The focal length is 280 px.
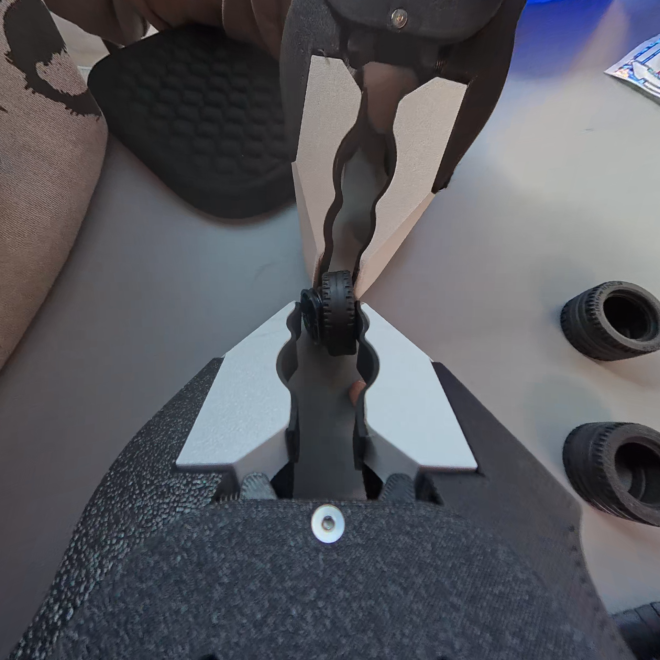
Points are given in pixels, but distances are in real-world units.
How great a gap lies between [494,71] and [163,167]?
18.7 cm

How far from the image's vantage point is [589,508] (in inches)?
5.44

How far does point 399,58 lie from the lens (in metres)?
0.120

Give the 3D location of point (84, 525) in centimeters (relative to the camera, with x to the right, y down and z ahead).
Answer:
(-4.7, 3.7, 5.3)

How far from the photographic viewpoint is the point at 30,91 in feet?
0.470

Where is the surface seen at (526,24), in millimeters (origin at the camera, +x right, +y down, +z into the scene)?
(199, -309, 280)

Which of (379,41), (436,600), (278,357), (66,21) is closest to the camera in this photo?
(436,600)

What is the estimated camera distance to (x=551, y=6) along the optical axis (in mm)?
293

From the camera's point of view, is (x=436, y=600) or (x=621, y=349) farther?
(x=621, y=349)

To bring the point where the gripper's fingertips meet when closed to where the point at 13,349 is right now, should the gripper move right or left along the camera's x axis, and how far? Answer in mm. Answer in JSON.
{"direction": "left", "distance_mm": 170}

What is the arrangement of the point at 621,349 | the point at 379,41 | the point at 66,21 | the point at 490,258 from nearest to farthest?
1. the point at 379,41
2. the point at 621,349
3. the point at 490,258
4. the point at 66,21

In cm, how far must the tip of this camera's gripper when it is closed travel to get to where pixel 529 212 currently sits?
16.7

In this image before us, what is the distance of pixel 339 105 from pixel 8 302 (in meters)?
0.187

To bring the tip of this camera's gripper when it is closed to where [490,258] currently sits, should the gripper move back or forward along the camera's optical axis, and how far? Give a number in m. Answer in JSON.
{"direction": "forward", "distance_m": 0.033}

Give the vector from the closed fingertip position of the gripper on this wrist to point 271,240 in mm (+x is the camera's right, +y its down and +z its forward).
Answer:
(-39, -44, 29)

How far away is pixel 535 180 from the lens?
211 mm

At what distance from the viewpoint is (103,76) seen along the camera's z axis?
0.199 meters

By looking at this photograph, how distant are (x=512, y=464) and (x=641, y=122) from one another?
0.355 m

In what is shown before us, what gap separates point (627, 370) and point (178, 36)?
393mm

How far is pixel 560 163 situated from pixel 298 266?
225mm

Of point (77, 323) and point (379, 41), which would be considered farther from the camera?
point (77, 323)

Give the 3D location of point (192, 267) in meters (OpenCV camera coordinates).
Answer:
(-0.086, -0.039, 0.173)

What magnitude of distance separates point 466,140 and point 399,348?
0.306 ft

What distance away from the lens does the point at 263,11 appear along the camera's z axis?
0.623 feet

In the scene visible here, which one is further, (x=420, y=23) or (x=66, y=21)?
(x=66, y=21)

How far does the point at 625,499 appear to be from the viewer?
0.394 ft

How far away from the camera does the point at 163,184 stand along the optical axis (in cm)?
19.3
